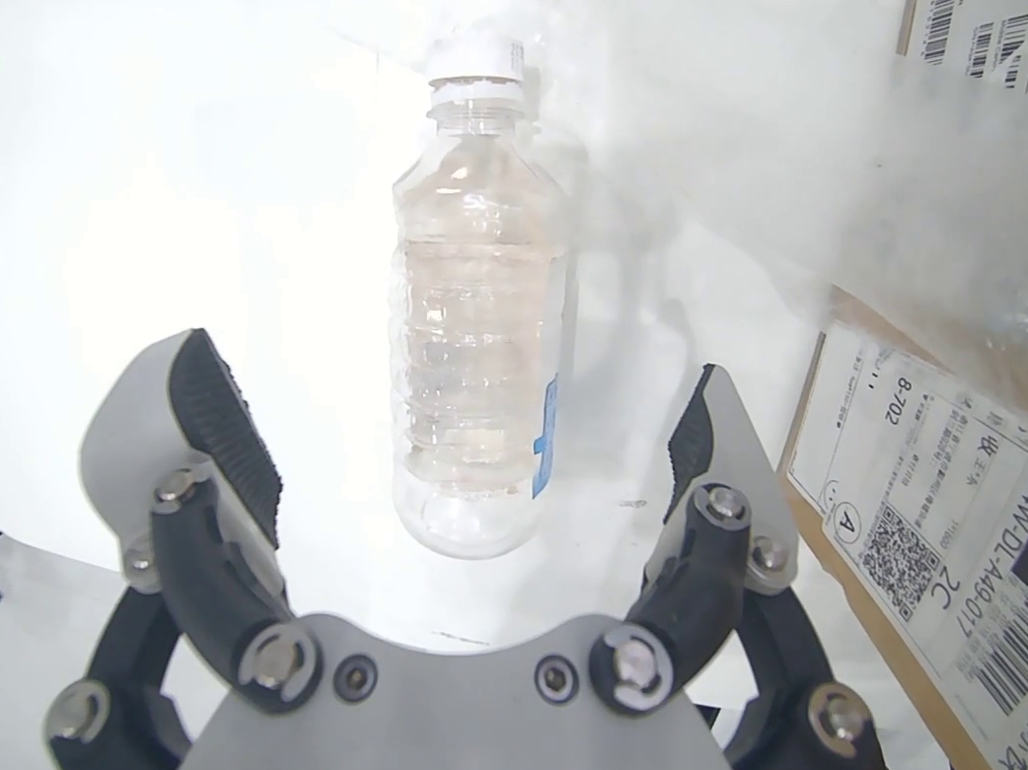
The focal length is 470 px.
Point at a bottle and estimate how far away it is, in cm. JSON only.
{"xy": [480, 256], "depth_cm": 14.2}
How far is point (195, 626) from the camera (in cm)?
6.5
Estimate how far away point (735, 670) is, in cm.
27.1
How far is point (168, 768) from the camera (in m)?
0.060
